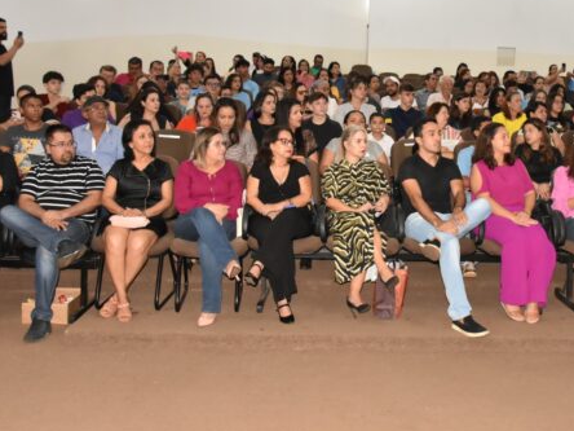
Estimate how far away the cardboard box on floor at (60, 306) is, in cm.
410.2
